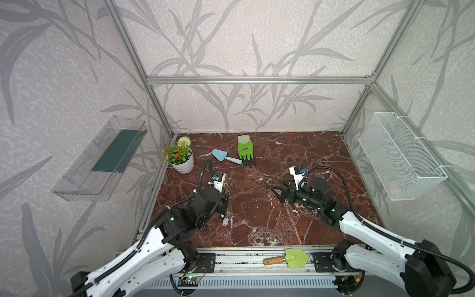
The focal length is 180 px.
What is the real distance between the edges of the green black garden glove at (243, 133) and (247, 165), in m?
0.241
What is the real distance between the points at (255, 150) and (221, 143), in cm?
22.3
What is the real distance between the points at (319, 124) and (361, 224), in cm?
81.4
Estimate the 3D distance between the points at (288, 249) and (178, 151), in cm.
69.3
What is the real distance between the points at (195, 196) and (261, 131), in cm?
84.0
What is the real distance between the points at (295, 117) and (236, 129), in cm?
39.7
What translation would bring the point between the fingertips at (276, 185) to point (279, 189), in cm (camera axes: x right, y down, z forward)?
-0.2, -0.1, -9.1
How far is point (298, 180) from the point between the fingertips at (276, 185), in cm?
11.0
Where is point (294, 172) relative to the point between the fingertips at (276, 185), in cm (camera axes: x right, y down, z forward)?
5.9, -6.4, -7.2
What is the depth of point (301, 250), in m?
0.785
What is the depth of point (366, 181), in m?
1.051
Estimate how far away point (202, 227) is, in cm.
53.2
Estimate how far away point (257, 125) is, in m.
1.229
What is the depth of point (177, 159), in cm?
92.2
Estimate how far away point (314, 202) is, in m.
0.661
